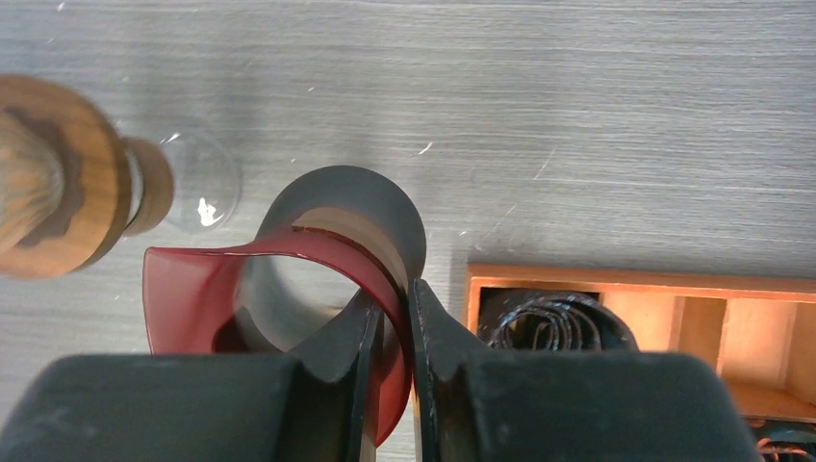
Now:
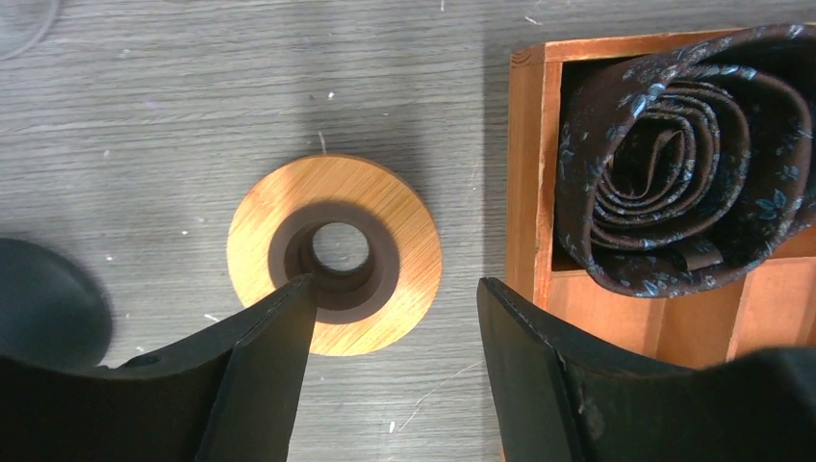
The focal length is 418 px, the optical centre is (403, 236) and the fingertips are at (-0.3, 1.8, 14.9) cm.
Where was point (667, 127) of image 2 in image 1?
[543, 320]
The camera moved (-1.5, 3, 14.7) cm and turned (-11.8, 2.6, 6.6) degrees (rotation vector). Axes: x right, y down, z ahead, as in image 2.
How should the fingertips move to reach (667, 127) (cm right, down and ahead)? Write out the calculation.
In image 1: (543, 320)
Lens distortion: small
Corrected for the turn = (543, 320) rotated by (11.8, -2.6, -6.6) degrees = (524, 217)
Shift in x = 524 - 667 = -143 px
Pixels from centre = 524 - 403 = 121 px
Depth = (focal length × move right - pixels from centre × move ahead) / shift = (418 × (-1.5) - 121 × 14.7) / (-143) = (-627 - 1778.7) / (-143) = -2405.7 / (-143) = 16.8 cm
Right of the camera ≈ 10.7 cm
Down from the camera ≈ -4.5 cm
From the fingertips = (right, down, depth) - fingertips = (10.7, -4.5, 16.8) - (-0.3, 1.8, 14.9) = (11.0, -6.3, 1.9) cm
Between the fingers? no
